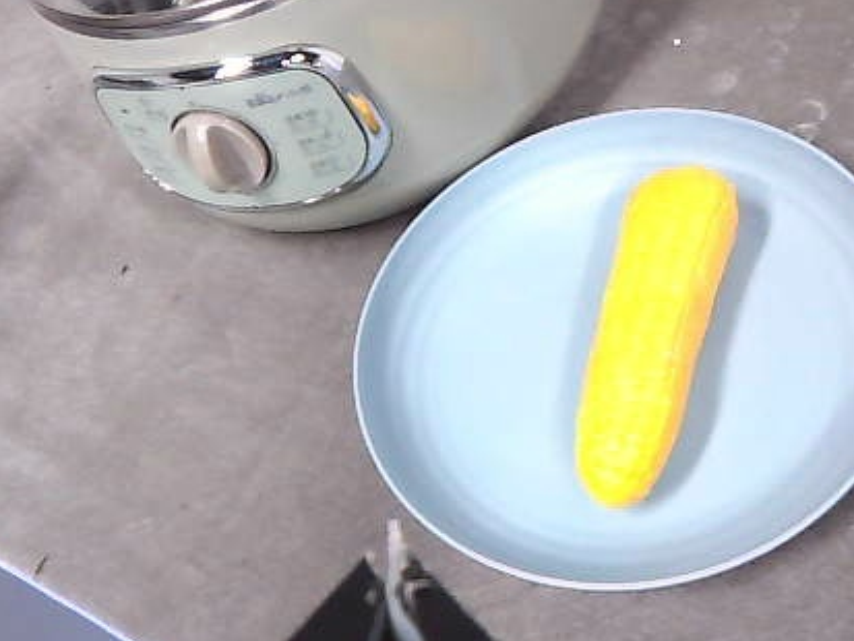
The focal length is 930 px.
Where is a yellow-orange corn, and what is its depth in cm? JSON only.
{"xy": [658, 329], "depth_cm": 31.6}
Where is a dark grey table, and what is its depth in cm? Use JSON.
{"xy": [25, 319], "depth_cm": 49.5}
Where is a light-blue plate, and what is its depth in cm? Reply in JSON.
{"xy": [458, 348], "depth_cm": 38.4}
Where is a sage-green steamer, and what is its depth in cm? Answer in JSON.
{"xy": [478, 29], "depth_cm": 35.1}
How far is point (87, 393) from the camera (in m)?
0.454
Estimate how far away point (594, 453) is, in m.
0.315
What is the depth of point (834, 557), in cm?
30.2
